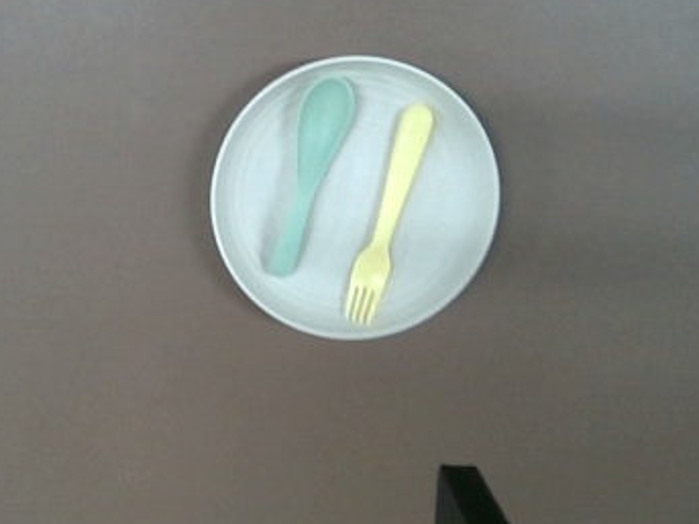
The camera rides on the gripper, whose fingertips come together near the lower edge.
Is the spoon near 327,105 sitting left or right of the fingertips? right
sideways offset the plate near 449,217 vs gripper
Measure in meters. right 0.149 m
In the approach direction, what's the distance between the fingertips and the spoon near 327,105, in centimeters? about 38.8 cm
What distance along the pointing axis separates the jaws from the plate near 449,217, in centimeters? about 40.7 cm
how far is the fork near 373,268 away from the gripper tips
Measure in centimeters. about 41.8 cm
